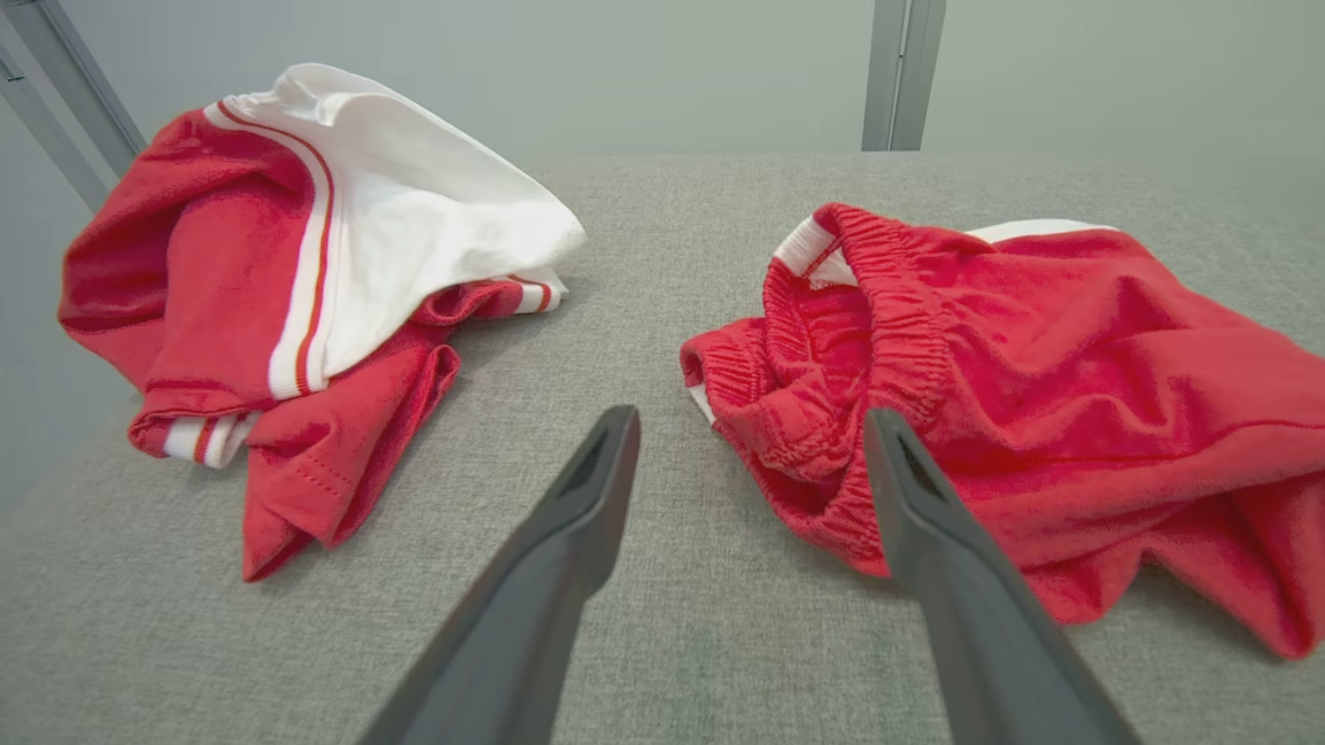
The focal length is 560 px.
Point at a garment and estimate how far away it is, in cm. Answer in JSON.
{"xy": [314, 216], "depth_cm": 23.5}
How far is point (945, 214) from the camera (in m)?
0.291
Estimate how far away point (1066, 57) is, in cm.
59.5
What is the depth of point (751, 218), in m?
0.298
